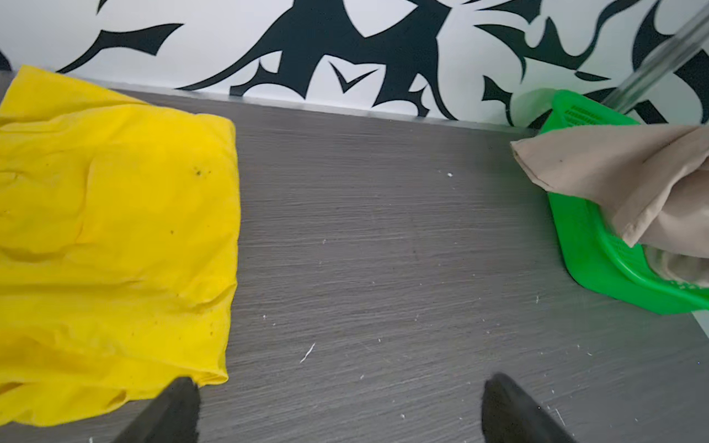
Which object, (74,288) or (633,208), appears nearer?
(74,288)

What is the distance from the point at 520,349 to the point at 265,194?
0.372 meters

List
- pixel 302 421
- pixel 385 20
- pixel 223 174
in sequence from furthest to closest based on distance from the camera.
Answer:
pixel 385 20, pixel 223 174, pixel 302 421

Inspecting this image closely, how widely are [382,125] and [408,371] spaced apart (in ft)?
1.176

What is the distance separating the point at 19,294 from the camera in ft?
0.894

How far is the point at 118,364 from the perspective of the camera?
296 mm

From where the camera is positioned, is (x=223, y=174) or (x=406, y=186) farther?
(x=406, y=186)

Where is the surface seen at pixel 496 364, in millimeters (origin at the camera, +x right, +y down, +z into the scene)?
(170, 159, 472)

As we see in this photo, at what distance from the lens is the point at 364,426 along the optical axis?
379 millimetres

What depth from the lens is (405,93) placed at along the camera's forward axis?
2.130ft

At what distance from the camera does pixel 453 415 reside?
42.0cm

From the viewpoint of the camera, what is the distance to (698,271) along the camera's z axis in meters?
0.444

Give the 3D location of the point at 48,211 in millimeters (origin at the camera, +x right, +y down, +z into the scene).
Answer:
(-282, -9, 326)

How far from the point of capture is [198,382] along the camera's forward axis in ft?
1.059

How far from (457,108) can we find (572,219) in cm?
27.5

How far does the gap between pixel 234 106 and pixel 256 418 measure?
37.1 centimetres

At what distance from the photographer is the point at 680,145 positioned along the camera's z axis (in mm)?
385

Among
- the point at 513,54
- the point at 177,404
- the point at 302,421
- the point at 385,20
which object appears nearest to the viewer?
the point at 177,404

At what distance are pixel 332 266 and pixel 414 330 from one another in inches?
4.65

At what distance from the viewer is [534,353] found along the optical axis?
1.652ft

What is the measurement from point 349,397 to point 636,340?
18.33 inches

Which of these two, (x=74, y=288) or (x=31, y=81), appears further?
(x=31, y=81)

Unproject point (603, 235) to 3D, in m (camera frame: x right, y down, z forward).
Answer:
(0.329, 0.015, 0.513)
